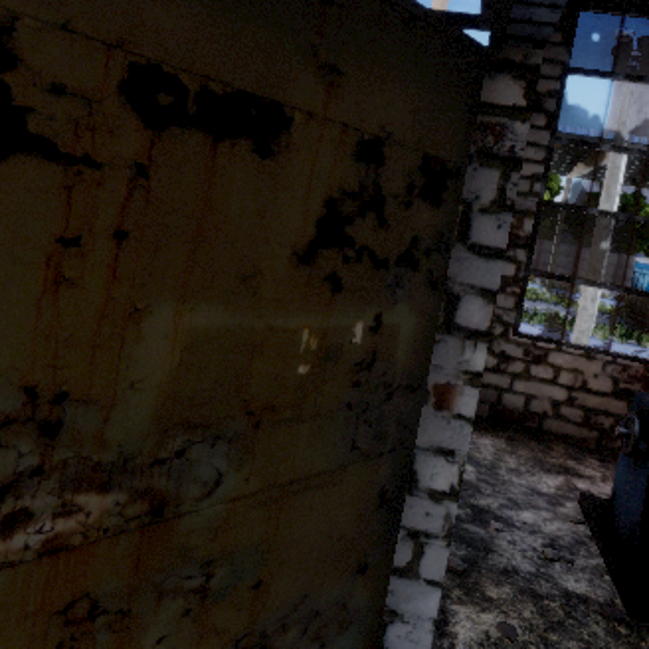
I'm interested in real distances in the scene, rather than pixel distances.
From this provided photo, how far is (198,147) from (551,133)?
328 inches

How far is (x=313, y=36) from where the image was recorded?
2415mm

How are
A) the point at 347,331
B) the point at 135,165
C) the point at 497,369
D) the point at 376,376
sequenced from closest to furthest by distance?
the point at 135,165
the point at 347,331
the point at 376,376
the point at 497,369

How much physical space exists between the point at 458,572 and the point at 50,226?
4.82 metres

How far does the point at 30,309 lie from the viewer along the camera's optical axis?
1911 millimetres

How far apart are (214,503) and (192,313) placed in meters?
0.83

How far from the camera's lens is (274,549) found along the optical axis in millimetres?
3081

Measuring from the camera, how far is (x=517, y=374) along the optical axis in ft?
32.2

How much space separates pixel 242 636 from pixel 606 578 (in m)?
4.27

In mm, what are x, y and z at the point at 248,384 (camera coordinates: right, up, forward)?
(-311, -231, 2676)

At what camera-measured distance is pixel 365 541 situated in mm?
3657

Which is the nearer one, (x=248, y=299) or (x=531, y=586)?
(x=248, y=299)

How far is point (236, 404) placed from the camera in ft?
8.71

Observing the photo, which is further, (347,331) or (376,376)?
(376,376)

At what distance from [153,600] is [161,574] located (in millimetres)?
97

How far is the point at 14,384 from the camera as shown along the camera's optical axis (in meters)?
1.95

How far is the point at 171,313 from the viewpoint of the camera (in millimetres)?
2289

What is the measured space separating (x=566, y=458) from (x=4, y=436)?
8.32 metres

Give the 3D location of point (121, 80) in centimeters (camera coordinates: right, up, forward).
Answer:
(-64, 77, 190)

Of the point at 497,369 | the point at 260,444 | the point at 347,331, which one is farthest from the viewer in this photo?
the point at 497,369

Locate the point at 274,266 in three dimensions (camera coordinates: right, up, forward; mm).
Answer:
(-206, 250, 2600)

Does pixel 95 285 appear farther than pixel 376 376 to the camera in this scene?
No

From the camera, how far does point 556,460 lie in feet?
29.1
